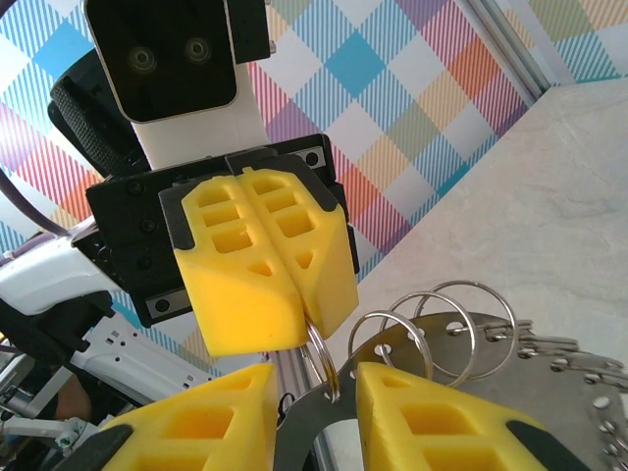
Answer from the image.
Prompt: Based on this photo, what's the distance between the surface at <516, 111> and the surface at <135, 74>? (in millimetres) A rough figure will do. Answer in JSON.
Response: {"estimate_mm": 869}

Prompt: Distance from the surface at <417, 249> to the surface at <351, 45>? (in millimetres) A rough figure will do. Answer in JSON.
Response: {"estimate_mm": 398}

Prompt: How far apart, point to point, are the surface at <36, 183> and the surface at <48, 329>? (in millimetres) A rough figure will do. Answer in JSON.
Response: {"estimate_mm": 398}

